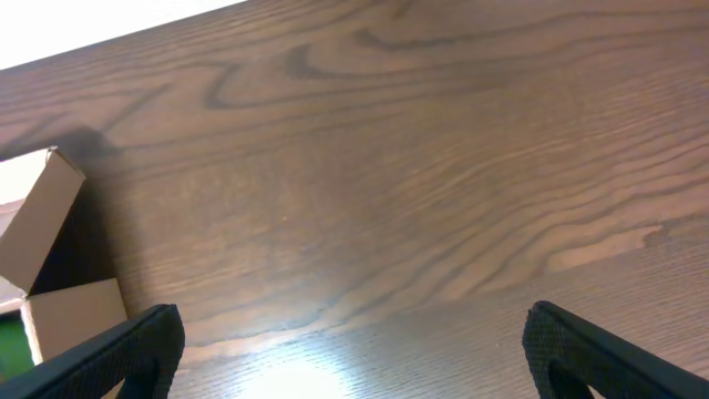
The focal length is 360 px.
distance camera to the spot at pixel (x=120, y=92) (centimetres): 37
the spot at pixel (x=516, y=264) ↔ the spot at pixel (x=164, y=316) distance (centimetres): 34
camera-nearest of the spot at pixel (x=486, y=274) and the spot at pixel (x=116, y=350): spot at pixel (x=116, y=350)
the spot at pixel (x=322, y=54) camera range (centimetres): 37
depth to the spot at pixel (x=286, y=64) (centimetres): 37
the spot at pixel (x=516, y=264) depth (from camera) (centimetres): 35
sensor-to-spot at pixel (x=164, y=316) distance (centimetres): 9
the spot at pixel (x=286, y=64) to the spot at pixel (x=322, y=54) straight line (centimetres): 4
